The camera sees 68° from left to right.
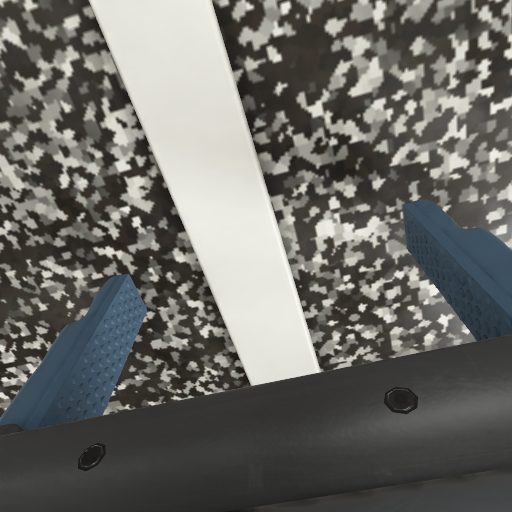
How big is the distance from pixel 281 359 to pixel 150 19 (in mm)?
155

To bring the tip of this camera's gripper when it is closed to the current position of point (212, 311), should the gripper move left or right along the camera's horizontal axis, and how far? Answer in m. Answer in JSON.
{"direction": "left", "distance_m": 0.025}

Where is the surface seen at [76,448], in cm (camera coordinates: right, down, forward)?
(-3.1, 3.3, 6.5)

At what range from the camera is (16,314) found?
0.624 feet

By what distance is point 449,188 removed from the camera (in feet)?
0.515

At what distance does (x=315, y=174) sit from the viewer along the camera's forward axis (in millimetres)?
155

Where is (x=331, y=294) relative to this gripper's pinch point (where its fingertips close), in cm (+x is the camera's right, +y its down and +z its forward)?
(3.3, 1.7, 3.0)

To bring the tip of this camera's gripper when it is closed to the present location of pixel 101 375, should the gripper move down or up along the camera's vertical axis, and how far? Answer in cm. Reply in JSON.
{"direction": "down", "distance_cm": 3.6}

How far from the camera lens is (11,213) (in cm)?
16.4

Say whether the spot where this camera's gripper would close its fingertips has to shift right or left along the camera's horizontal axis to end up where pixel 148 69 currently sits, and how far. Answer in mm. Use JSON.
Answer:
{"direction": "left", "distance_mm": 41}

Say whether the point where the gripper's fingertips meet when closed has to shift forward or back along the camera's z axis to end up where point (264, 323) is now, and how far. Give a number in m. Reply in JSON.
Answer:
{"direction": "forward", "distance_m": 0.028}

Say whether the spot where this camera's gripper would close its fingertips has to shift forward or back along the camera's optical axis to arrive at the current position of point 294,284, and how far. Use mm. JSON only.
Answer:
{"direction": "forward", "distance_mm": 20}

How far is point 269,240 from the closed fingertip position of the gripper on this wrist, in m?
0.012

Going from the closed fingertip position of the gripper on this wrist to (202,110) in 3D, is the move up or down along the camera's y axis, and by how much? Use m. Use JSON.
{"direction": "up", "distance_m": 0.055}

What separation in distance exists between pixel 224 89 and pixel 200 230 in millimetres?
56

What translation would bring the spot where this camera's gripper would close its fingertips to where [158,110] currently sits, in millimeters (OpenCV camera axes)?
(-39, -55, -16)

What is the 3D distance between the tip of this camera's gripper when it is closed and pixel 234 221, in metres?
0.021

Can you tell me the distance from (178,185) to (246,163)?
2.9 centimetres

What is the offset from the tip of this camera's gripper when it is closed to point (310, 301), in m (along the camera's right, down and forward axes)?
(0.023, 0.020, 0.032)

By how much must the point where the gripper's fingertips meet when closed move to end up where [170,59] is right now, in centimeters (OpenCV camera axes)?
(-3.3, -6.9, -2.4)
